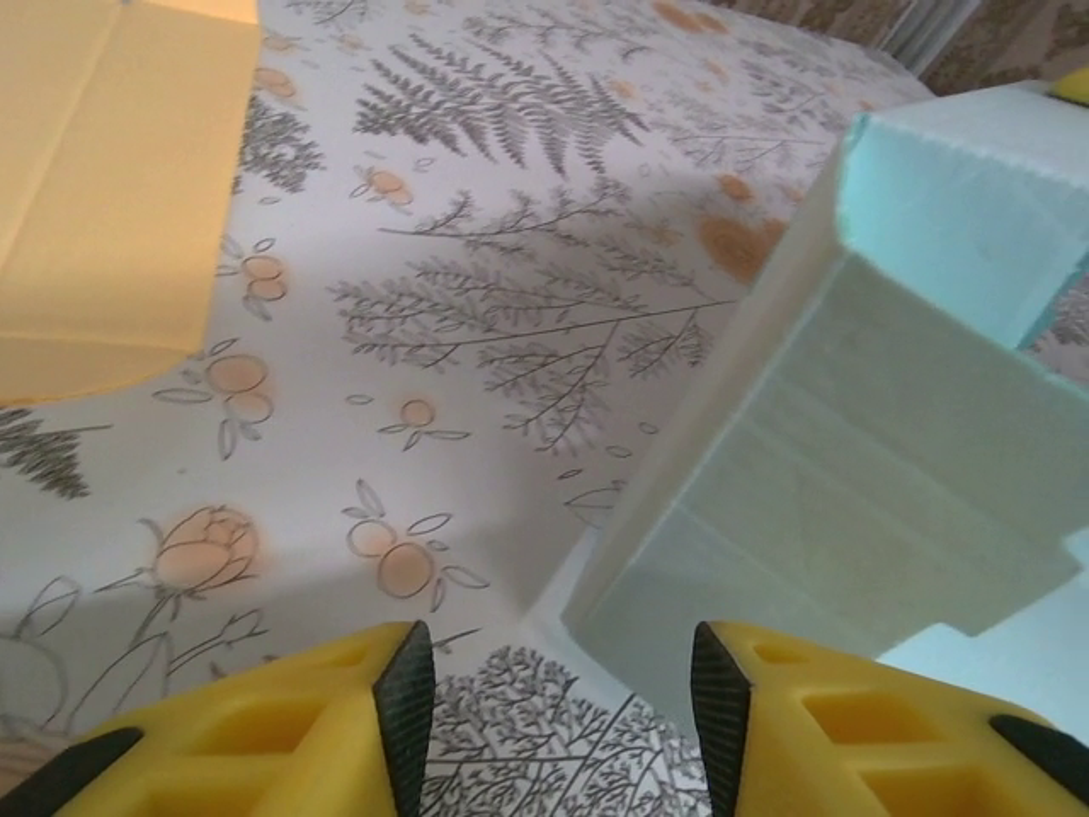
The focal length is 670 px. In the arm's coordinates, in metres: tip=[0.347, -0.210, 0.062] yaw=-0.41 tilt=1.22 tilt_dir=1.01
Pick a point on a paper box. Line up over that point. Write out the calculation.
Paper box: pixel (868, 477)
Where the gripper would land: (467, 743)
Gap right in the picture ≈ 0.029 m
Gap up in the picture ≈ 0.014 m
Picture right, in the arm's axes = (cos(yaw), sin(yaw)) = (cos(-0.41), sin(-0.41)) = (0.917, -0.399)
Picture up, in the arm's axes = (-sin(yaw), cos(yaw)) = (0.399, 0.917)
Move = gap right · picture right + gap up · picture up = 0.029 · (0.917, -0.399) + 0.014 · (0.399, 0.917) = (0.032, 0.001) m
Goal = tip + move = (0.347, -0.210) + (0.032, 0.001) = (0.379, -0.209) m
Length of the move = √(0.032² + 0.001²) = 0.032 m
Lined up before moving (within 0.02 m)? 0.032 ≥ 0.02, so no
